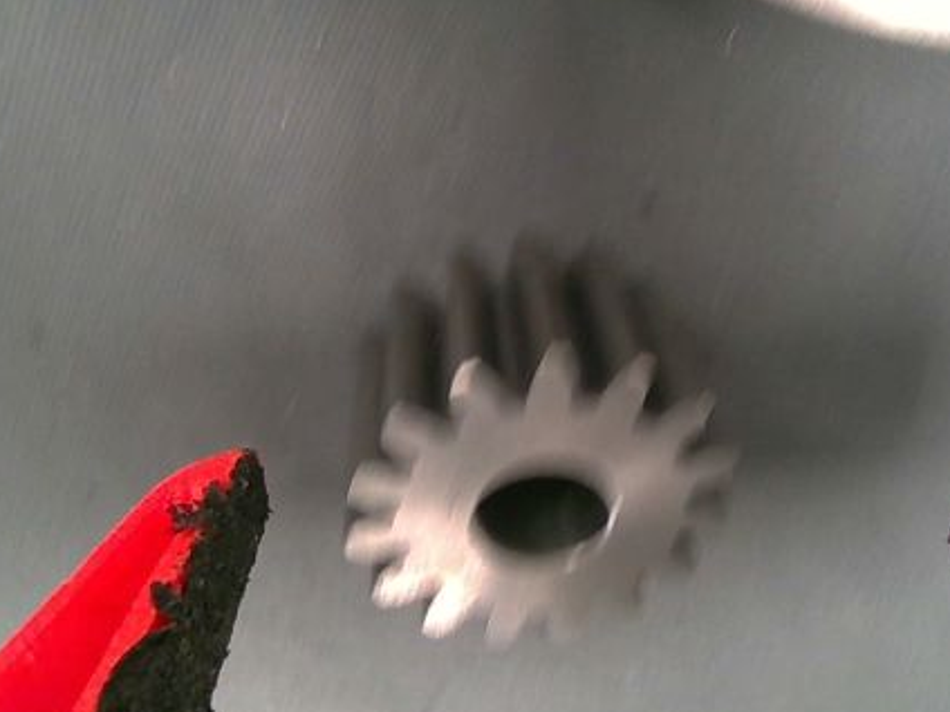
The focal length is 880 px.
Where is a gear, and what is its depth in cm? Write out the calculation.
Location: (514, 513)
Endpoints: (499, 644), (595, 264)
Size in the image = sqrt((595 - 499)**2 + (644 - 264)**2) = 392 px
True size ~ 4.6 cm
Depth = focal length * true size / size in the image = 880 * 4.6 / 392 = 10.3 cm
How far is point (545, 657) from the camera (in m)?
0.15
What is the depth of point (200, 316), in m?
0.10
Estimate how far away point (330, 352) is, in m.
0.11
